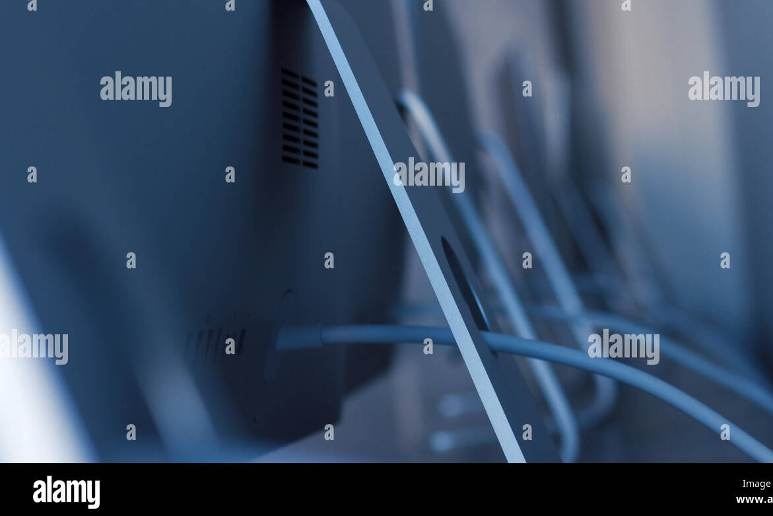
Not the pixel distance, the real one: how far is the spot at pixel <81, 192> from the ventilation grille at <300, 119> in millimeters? 153 millimeters
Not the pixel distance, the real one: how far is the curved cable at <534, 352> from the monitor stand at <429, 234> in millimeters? 75 millimeters
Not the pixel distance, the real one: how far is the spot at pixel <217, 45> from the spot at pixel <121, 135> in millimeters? 69 millimeters
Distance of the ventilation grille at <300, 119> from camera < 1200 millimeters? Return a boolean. true
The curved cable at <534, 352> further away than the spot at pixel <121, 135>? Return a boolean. true
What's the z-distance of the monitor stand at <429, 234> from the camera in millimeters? 423 millimeters
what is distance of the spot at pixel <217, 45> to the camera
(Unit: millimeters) 411 millimeters
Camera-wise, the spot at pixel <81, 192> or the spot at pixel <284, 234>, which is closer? the spot at pixel <81, 192>
